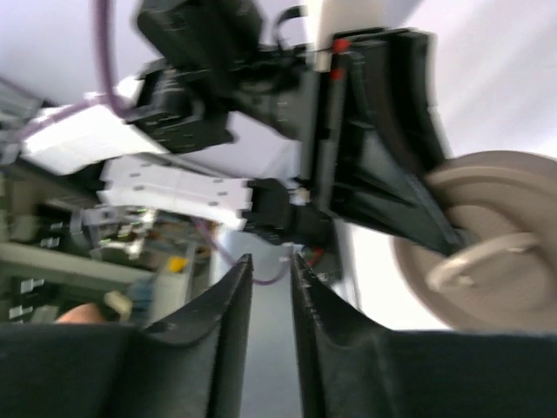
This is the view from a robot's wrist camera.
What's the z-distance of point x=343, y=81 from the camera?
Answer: It's roughly 6.7 in from the lens.
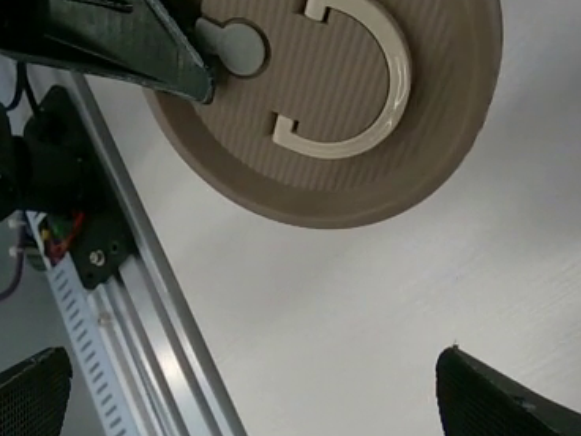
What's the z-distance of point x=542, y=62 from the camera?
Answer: It's roughly 13.2 in from the lens.
